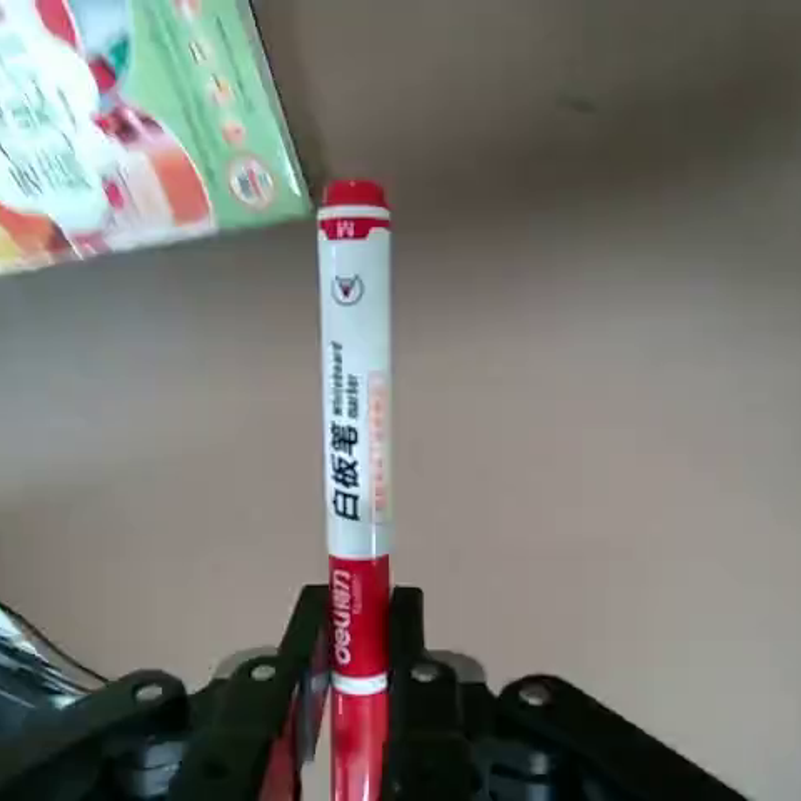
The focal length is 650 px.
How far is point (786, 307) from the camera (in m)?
0.381
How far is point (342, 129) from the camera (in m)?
0.367
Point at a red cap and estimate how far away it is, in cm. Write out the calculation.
Pixel: (341, 192)
Endpoints: (326, 192), (384, 194)
Apparent size = sqrt((384 - 326)^2 + (194 - 192)^2) = 58 px
Actual size ≈ 1.1 cm
Depth = focal length * actual size / apparent size = 650 * 1.1 / 58 = 12.3 cm
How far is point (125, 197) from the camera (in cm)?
40.2
